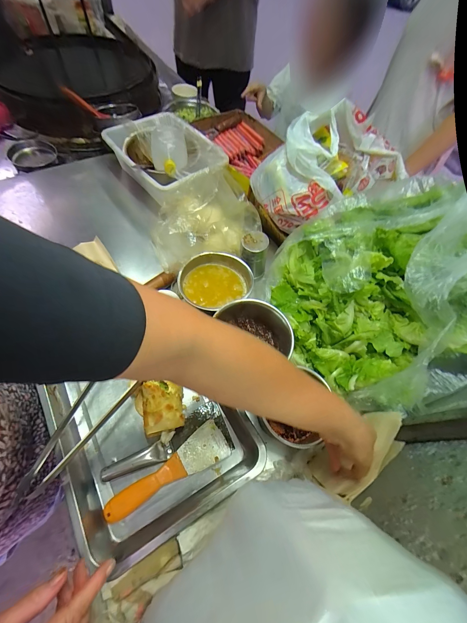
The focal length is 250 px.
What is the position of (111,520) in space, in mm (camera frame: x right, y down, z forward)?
(-181, 310, 340)

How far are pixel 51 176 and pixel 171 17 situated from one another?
3.822ft

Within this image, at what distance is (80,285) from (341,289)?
0.422 m

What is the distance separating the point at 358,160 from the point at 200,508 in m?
0.756

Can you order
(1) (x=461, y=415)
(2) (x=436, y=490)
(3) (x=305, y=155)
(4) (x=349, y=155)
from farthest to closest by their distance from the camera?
(4) (x=349, y=155), (3) (x=305, y=155), (1) (x=461, y=415), (2) (x=436, y=490)

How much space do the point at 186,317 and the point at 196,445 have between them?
32.0 cm

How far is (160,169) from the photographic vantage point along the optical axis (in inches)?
25.55

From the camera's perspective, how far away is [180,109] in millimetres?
858

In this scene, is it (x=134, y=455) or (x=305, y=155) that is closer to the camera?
(x=134, y=455)

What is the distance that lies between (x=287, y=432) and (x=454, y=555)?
27.4 centimetres

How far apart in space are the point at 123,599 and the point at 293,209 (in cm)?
69.6

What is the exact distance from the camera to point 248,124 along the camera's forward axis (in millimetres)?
798

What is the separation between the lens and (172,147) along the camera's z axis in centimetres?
60.2

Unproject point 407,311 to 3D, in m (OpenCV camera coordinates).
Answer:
(0.320, 0.004, 0.475)

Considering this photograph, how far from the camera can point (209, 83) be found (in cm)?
108.7

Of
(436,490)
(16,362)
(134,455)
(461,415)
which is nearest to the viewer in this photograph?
(16,362)

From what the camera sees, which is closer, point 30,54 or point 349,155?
point 349,155

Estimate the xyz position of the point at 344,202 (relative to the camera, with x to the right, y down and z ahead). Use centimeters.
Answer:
(21.1, -20.4, 50.1)

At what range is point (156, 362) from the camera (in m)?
0.193

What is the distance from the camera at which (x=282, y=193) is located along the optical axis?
21.87 inches

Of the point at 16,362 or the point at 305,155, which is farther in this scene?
the point at 305,155

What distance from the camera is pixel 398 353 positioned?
46.9cm

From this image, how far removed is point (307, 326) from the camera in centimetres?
52.7
